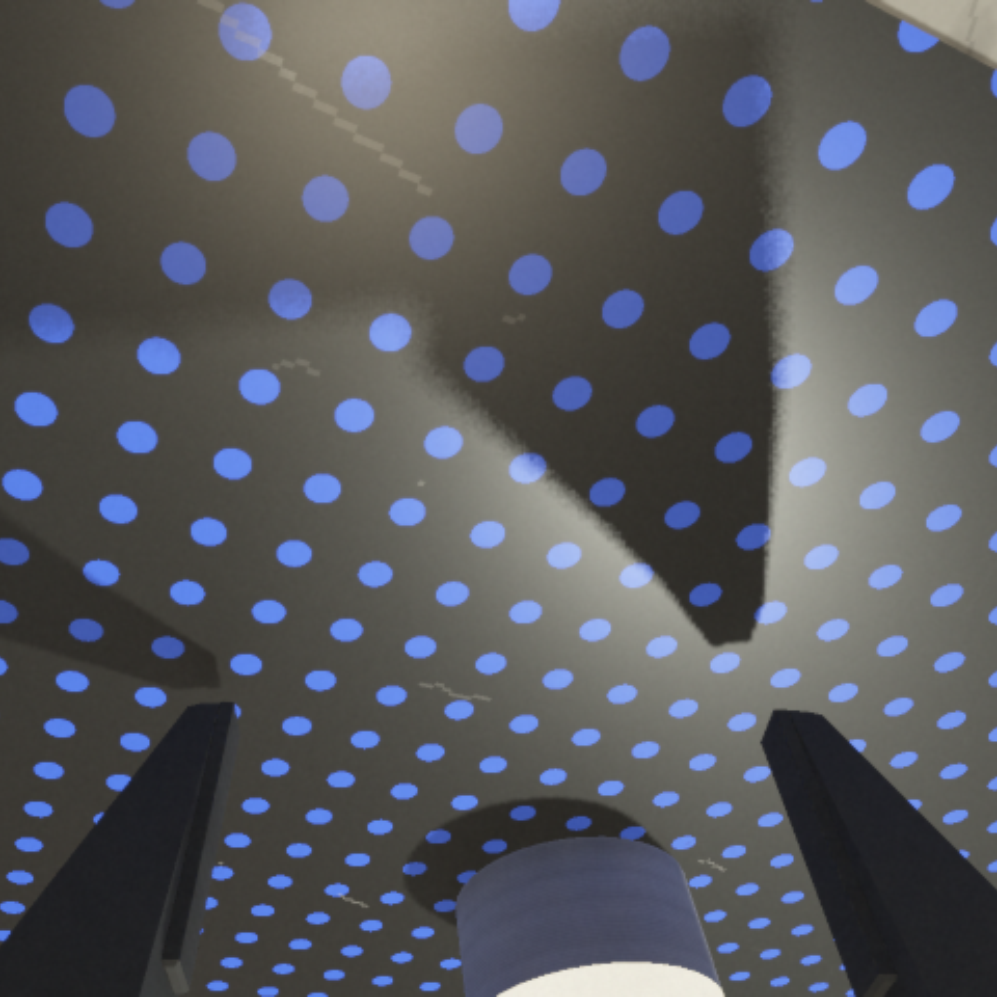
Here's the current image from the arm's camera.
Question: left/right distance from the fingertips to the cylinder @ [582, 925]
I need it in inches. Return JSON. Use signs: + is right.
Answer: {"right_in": 0.7}

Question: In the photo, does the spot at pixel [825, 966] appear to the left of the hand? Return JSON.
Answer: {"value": false}

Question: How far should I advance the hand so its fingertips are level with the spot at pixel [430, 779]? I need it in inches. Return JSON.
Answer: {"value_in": 0.3}

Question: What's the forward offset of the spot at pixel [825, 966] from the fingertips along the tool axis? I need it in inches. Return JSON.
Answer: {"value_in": 0.7}

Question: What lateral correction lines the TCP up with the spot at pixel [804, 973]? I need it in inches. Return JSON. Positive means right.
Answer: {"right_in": 3.1}

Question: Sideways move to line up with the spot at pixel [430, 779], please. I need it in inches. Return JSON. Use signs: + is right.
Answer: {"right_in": -0.4}

